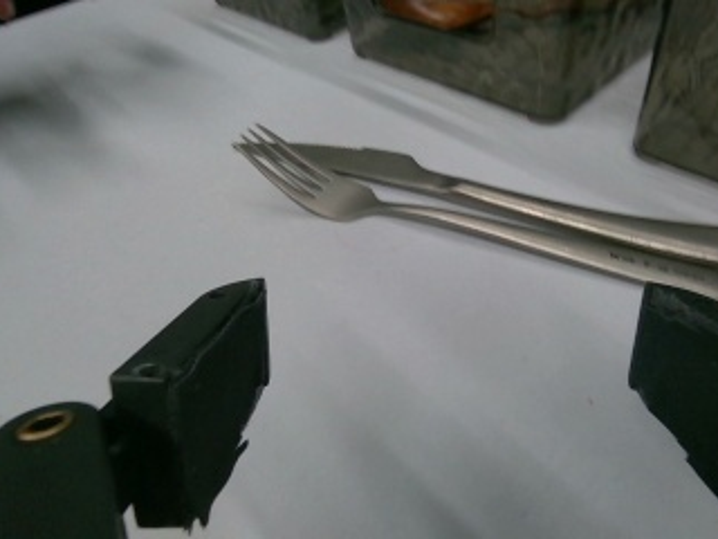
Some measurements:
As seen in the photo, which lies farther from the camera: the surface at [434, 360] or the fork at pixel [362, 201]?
The fork at pixel [362, 201]

